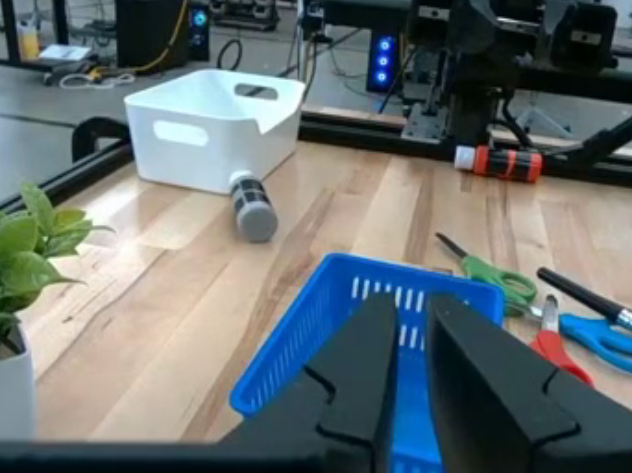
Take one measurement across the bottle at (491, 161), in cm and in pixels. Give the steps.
Physical span ≈ 10.0 cm
Opposite edges: (455, 158), (539, 167)
Apparent span = √((539 − 455)² + (167 − 158)²) = 84 px
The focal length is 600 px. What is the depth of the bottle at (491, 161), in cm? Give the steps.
Depth = focal length × physical span / apparent span = 600 × 10.0 / 84 = 71.4 cm
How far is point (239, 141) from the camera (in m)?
0.576
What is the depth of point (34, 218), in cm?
26.9
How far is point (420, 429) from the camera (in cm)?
32.8
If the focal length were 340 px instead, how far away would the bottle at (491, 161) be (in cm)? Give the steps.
Depth = focal length × physical span / apparent span = 340 × 10.0 / 84 = 40.5 cm
